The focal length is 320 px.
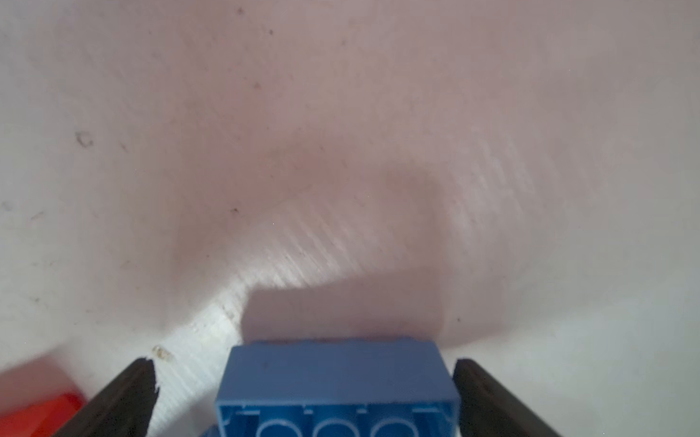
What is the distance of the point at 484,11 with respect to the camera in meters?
0.078

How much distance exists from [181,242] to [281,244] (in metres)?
0.030

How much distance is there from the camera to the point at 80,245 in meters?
0.088

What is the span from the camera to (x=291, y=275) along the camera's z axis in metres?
0.099

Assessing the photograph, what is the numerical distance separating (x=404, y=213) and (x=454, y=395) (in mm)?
46

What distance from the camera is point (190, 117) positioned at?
79mm

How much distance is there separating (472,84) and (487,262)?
4.9cm

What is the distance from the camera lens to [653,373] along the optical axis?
0.407 feet

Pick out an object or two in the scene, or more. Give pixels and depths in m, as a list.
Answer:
- upturned blue brick [335,403]: 0.088 m

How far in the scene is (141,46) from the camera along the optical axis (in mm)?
71

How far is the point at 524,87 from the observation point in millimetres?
85

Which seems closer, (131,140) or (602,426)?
(131,140)

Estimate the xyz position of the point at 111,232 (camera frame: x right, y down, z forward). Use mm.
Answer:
(-73, 4, 88)

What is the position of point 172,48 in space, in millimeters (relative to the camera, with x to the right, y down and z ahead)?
(-45, -40, 72)

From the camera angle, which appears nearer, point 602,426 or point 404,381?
point 404,381

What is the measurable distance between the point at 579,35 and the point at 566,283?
65 millimetres

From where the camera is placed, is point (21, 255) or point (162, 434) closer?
point (21, 255)

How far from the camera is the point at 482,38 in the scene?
8.0cm
